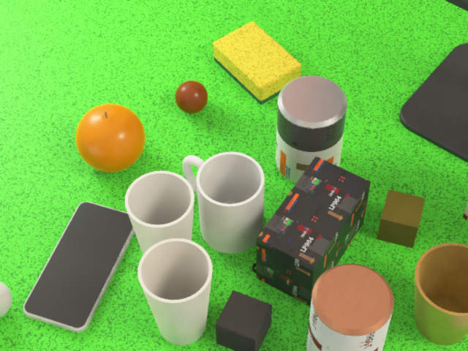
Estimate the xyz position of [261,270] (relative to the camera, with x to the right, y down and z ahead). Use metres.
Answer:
(0.028, 0.098, 0.929)

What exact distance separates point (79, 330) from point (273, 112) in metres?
0.356

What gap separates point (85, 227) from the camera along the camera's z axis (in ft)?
3.218

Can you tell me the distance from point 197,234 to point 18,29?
1.325 feet

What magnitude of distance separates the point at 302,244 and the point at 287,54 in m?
0.309

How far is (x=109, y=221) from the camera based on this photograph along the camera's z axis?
985 mm

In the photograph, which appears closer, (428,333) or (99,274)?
(428,333)

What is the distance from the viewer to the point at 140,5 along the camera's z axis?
3.948 feet

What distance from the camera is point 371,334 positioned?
0.795 metres

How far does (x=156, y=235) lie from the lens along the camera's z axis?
86.9cm

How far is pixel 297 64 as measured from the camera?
42.90 inches

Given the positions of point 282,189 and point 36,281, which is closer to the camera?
point 36,281

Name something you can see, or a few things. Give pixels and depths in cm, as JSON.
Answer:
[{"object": "ball", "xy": [191, 96], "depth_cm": 105.7}, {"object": "mug", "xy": [228, 187], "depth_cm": 98.3}]

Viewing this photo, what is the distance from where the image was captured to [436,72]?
3.635ft

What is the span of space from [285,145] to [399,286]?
0.193 metres

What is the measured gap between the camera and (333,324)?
79.4cm

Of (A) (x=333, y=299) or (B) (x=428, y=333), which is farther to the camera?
(B) (x=428, y=333)

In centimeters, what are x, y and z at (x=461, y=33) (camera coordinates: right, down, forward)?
(29.4, -18.4, 116.2)
